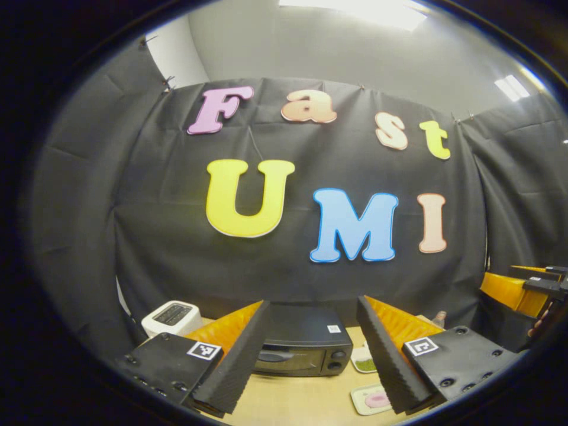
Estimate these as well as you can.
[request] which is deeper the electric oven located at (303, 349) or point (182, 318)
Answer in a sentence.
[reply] Given the electric oven located at (303, 349) and point (182, 318), the farther one from the lens is point (182, 318).
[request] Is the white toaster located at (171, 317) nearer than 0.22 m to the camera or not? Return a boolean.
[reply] false
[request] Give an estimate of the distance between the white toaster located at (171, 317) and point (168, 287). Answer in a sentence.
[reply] In the real scene, the white toaster located at (171, 317) and point (168, 287) are separated by 0.313 m, point to point.
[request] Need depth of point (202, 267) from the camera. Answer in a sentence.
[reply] Along the camera's viewing axis, point (202, 267) is 0.683 m out.
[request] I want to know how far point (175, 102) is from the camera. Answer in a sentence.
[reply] Point (175, 102) appears at a camera distance of 0.774 m.
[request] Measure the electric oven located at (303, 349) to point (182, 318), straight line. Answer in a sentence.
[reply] Between the electric oven located at (303, 349) and point (182, 318), the distance is 0.379 m.
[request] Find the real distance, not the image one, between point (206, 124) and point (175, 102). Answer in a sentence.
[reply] The distance of point (206, 124) from point (175, 102) is about 0.356 m.
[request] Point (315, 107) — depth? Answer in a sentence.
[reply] Point (315, 107) sits 0.729 m from the camera.
